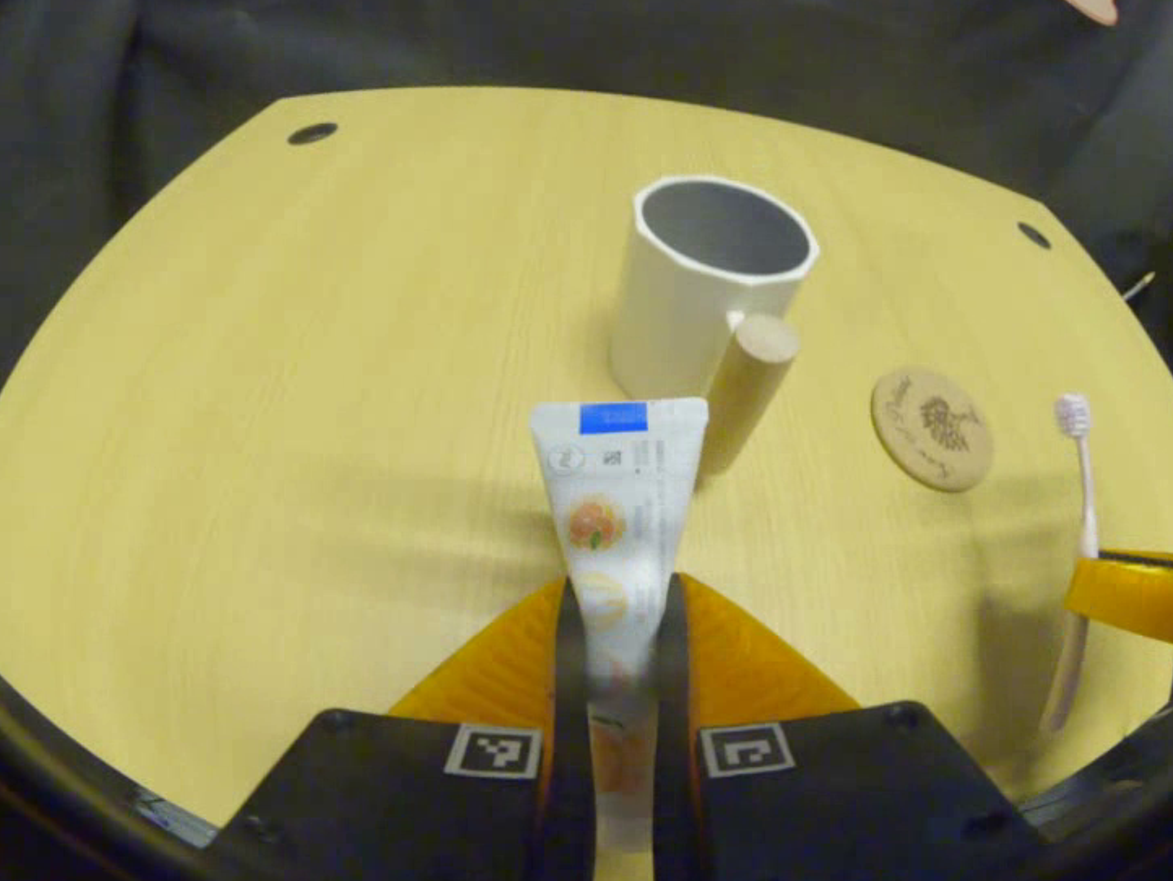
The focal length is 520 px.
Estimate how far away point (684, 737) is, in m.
0.067
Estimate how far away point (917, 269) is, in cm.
38.3
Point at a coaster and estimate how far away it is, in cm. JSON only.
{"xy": [928, 421], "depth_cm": 27.5}
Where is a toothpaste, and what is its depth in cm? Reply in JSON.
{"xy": [618, 449], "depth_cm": 12.7}
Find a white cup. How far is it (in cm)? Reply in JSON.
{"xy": [727, 275], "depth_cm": 18.8}
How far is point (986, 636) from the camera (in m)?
0.190
